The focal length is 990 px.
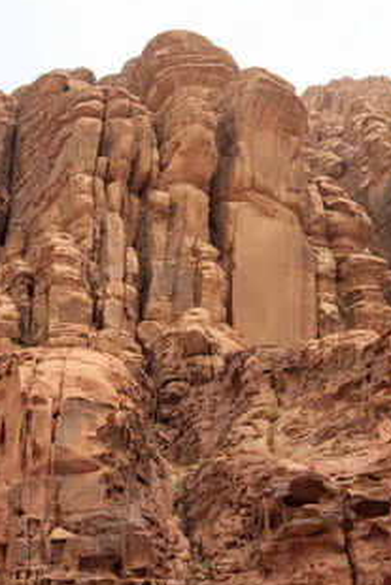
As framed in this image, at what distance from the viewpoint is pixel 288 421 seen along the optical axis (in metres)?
28.4

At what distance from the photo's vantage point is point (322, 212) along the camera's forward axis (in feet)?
176

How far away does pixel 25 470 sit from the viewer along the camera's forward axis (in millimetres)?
22892

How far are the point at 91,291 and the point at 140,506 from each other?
18.4 m

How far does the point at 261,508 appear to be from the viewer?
23397 mm

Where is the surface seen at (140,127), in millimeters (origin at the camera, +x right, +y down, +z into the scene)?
(-2688, -8124, 48401)

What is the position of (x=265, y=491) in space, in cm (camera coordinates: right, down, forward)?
(167, 473, 2363)

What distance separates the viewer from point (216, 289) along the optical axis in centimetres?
4291

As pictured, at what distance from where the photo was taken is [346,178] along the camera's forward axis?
216 feet

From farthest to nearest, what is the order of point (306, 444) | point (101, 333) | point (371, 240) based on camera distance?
point (371, 240) > point (101, 333) > point (306, 444)

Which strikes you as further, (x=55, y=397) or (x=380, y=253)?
(x=380, y=253)

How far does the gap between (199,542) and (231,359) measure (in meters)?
9.36

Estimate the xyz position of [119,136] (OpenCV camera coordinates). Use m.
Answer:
(-3.63, -7.51, 47.50)

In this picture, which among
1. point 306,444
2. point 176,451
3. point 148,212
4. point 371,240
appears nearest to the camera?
point 306,444

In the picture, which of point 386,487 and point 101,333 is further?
point 101,333

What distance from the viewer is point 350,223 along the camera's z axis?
53461 millimetres

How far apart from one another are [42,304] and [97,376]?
1619 centimetres

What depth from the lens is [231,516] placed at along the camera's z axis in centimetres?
2495

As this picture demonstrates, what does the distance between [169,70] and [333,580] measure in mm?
38094

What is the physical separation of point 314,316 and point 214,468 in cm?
1954

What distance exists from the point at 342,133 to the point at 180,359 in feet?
135

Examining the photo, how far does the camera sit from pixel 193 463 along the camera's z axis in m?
31.4

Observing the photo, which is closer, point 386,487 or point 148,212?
point 386,487
